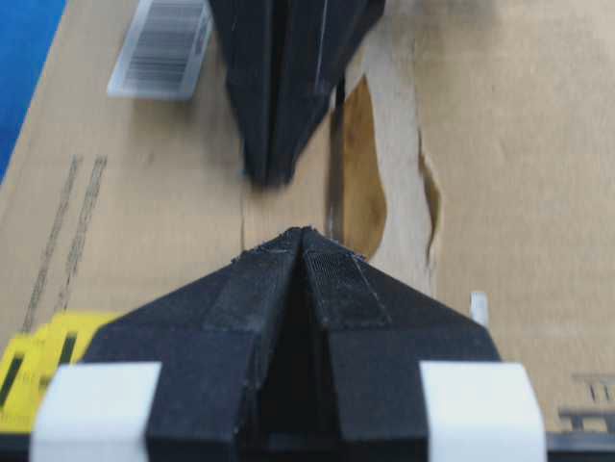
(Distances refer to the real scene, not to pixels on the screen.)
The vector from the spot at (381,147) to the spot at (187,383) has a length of 11cm.
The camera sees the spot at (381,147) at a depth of 16cm.
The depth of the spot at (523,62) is 17cm.
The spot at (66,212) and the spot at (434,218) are 10cm apart.
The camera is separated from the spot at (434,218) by 15cm.
